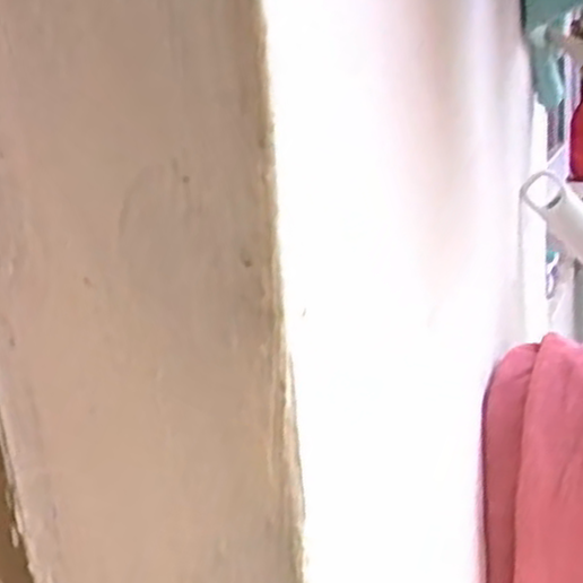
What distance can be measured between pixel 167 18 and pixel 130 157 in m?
0.029

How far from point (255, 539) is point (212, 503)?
0.043 ft

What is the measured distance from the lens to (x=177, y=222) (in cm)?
18.8

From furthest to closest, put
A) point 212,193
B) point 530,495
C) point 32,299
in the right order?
point 530,495 → point 32,299 → point 212,193

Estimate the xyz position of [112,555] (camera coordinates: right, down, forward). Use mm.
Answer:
(-45, 66, 216)

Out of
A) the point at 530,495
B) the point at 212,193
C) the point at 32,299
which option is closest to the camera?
the point at 212,193

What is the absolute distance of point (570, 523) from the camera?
455 mm

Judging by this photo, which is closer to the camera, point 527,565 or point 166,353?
point 166,353

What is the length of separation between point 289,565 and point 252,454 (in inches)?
1.14

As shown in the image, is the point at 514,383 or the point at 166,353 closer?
the point at 166,353

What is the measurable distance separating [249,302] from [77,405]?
5.1 centimetres

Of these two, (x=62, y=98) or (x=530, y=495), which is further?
(x=530, y=495)

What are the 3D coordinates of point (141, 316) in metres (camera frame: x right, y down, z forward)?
(-0.033, 0.006, 0.195)

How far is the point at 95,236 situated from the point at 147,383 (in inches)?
1.35

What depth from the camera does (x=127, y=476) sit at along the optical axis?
0.206 meters

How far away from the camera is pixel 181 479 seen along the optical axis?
20.2cm

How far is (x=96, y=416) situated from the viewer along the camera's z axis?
20.5 centimetres

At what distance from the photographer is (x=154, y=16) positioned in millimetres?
184

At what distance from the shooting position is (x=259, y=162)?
180 millimetres

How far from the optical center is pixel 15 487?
0.217m

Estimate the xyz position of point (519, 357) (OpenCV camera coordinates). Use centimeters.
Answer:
(12.7, 3.7, 49.4)

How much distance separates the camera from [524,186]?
0.590 meters

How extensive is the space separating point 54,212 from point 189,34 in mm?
49
